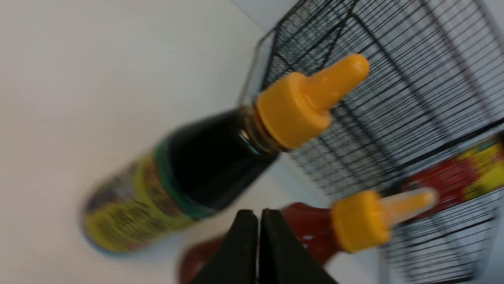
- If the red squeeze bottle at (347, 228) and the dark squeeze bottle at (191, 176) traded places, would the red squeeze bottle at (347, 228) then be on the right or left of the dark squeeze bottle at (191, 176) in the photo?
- Left.
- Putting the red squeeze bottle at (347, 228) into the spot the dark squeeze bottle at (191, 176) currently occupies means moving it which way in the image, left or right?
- Left.
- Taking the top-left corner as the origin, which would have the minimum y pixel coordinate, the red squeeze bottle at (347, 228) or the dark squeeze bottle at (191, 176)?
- The dark squeeze bottle.
